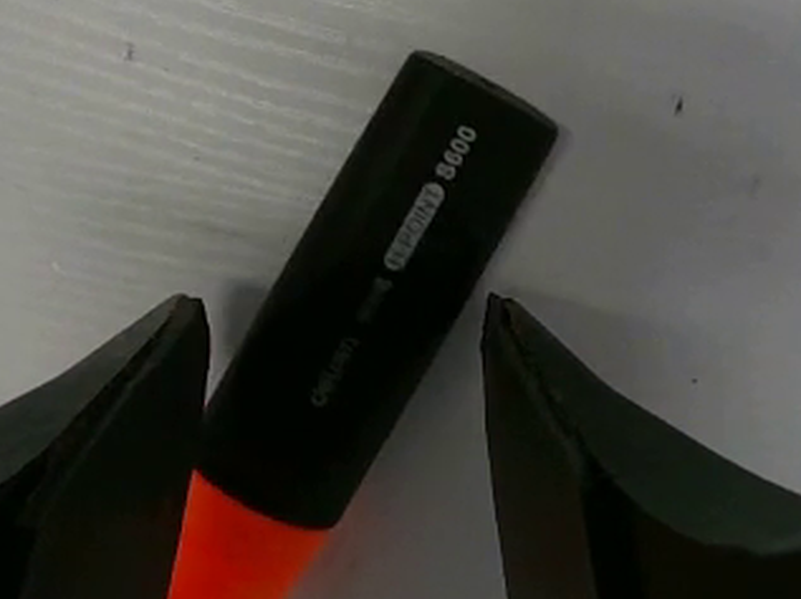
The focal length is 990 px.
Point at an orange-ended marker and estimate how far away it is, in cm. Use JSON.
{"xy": [380, 254], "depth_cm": 14.4}
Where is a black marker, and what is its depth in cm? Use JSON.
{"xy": [347, 350], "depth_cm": 14.8}
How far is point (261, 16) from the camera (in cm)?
14.8
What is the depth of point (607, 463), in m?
0.09
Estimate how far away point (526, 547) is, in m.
0.11
